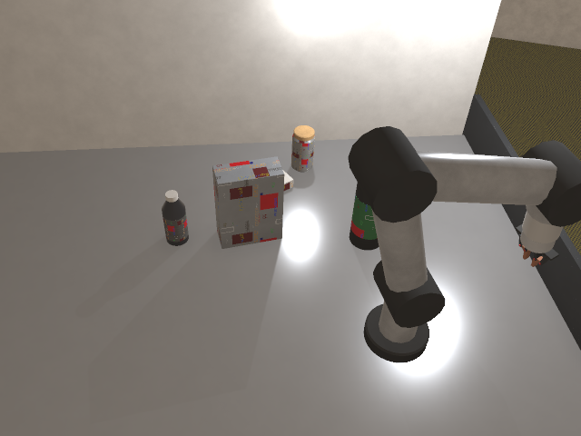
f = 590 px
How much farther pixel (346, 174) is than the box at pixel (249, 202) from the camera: 0.3 metres.
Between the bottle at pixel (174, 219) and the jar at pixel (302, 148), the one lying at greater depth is the jar.
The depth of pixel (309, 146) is 1.7 metres.
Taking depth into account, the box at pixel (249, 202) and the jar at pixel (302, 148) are 0.3 metres apart.
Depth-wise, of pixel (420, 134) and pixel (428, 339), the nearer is pixel (428, 339).
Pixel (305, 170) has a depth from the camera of 1.7 metres.
